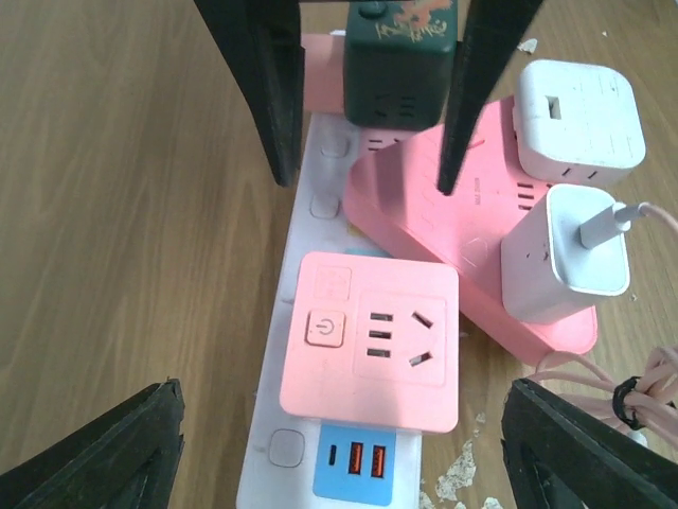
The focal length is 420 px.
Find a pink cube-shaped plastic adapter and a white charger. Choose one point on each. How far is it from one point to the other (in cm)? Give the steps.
Pink cube-shaped plastic adapter: at (373, 357), depth ≈ 14.1 cm
White charger: at (577, 127), depth ≈ 19.5 cm
Gap in the image plane ≈ 14.0 cm
Depth gap = 19.5 − 14.1 = 5.4 cm
Distance = √(gap in the image plane² + depth gap²) = √(14.0² + 5.4²) = 15.0 cm
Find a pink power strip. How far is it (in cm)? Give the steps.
Pixel: (394, 202)
Edges: (420, 133), (512, 354)
Span in pixels = √((512 − 420)² + (354 − 133)²) = 239 px
Actual span ≈ 11.6 cm
Depth = focal length × actual span ÷ span in pixels = 420 × 11.6 ÷ 239 = 20.4 cm
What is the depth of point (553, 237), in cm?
14.5
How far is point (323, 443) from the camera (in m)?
0.184
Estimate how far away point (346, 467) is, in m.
0.180
